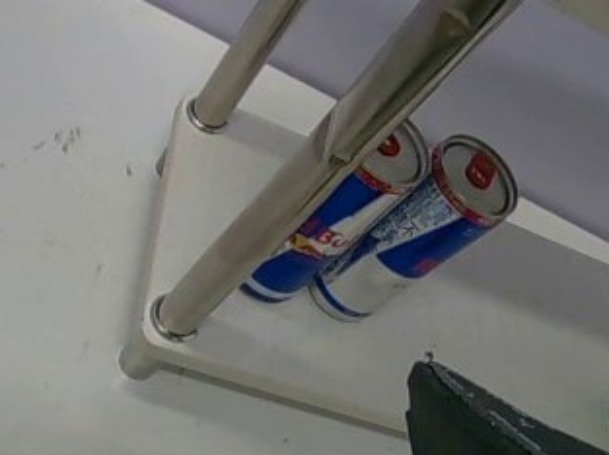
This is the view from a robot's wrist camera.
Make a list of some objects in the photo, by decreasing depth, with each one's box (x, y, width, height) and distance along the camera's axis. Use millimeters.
blue and silver can: [311, 136, 208, 185], 394 mm
blue and silver can: [241, 122, 189, 181], 374 mm

